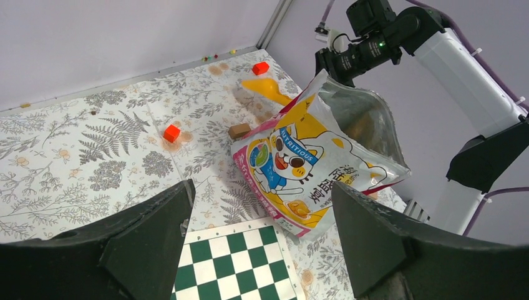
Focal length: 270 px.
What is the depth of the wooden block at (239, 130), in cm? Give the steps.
True size ≈ 5.8 cm
Edges: (229, 134), (250, 127)
Apparent size = √((250 - 229)² + (134 - 127)²) = 22 px
Distance from the camera = focal length · true size / apparent size = 270 · 5.8 / 22 = 71.2 cm
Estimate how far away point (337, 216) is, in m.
0.142
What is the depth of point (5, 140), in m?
0.454
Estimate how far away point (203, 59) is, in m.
0.791
